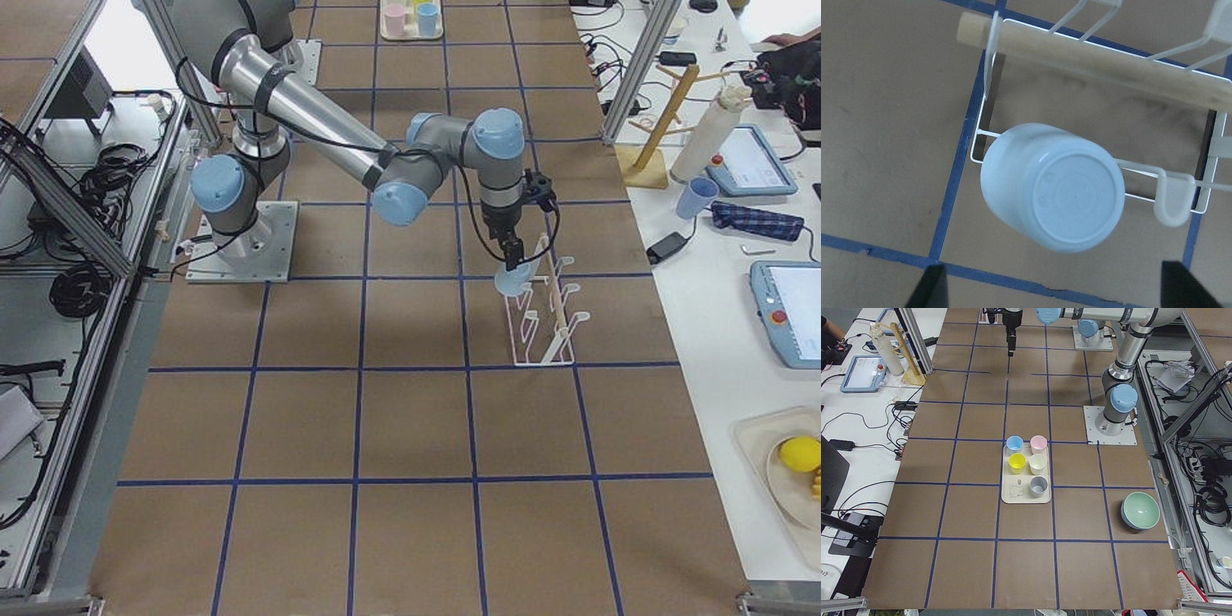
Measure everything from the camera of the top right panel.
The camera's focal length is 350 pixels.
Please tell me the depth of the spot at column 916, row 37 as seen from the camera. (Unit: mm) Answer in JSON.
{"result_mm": 315}
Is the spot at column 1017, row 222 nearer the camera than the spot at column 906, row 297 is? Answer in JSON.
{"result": true}
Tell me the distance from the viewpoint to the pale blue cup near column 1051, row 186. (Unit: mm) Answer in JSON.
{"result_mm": 169}
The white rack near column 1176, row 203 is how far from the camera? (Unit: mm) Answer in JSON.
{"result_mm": 181}
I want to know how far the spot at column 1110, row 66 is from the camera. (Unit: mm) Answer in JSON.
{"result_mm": 154}
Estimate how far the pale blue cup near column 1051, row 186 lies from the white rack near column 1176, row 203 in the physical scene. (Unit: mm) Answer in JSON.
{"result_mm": 67}
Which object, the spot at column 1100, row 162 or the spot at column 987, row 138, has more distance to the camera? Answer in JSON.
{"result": "spot at column 987, row 138"}
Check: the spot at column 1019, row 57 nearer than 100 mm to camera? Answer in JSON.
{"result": false}
